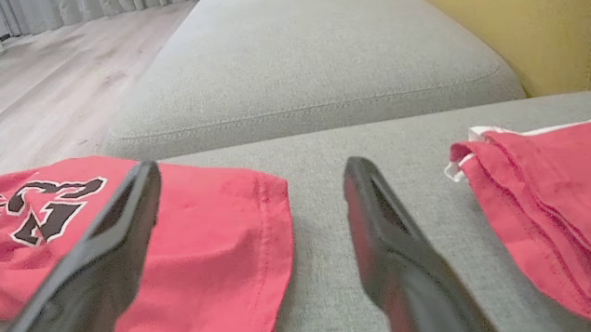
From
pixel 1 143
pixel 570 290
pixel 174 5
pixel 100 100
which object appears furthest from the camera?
pixel 174 5

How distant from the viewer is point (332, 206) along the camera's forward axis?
0.304 meters

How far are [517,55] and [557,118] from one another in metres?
0.259

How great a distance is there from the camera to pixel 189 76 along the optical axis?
2.156ft

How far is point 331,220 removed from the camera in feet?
0.955

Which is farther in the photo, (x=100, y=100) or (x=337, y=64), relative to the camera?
(x=100, y=100)

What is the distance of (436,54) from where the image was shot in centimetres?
61.7

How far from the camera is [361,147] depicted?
0.380 m

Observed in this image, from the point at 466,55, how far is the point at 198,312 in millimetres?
518

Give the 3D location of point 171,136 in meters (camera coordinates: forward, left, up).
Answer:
(0.584, 0.161, 0.039)

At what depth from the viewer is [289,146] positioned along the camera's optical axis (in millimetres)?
401

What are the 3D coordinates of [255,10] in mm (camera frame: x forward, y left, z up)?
(919, 82, 318)

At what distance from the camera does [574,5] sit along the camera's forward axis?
20.18 inches

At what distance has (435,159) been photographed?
0.346 metres

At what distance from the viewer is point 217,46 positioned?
2.454ft

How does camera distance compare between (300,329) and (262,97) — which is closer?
(300,329)

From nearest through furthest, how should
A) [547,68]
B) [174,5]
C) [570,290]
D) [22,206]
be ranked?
[570,290] → [22,206] → [547,68] → [174,5]

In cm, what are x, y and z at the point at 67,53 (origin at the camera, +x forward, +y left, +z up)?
(256.4, 135.1, 66.7)

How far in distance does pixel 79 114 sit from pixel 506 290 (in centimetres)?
170.0

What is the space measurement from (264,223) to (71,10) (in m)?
3.827

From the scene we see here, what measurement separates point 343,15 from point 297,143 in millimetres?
460

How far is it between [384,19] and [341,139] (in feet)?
1.350

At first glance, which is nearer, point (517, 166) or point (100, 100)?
point (517, 166)
